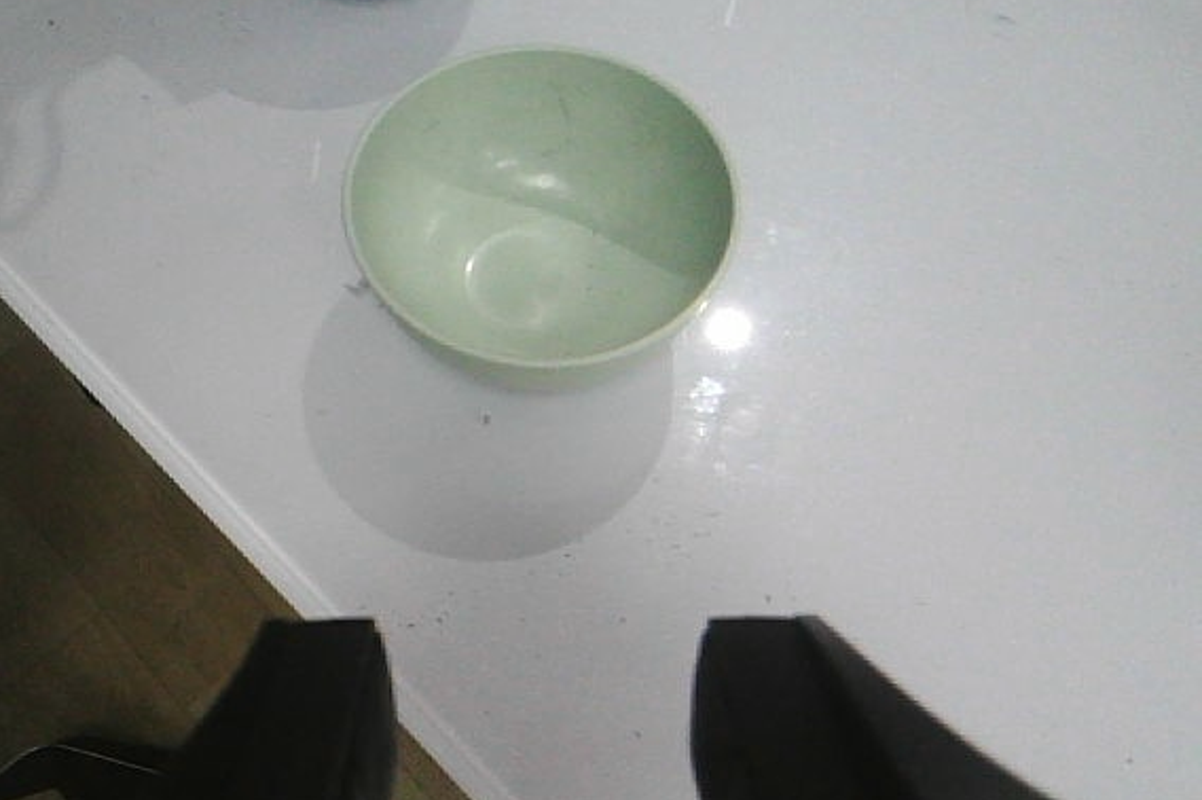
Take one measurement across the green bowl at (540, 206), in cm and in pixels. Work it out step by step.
Real size ≈ 13.1 cm
Edges: (365, 135), (714, 283)
Size in the image = √((714 - 365)² + (283 - 135)²) = 379 px
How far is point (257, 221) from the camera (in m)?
0.42
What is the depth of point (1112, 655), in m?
0.35
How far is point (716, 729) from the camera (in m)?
0.10
